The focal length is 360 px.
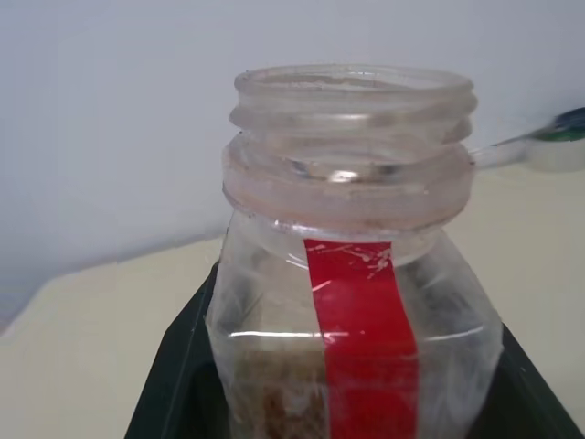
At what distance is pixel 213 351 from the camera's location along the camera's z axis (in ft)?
0.205

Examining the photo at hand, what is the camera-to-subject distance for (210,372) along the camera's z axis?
0.062 metres

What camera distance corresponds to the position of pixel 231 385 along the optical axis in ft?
0.202

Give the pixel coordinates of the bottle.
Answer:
(357,273)

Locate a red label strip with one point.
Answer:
(363, 338)

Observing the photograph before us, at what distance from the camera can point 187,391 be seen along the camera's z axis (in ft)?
0.189
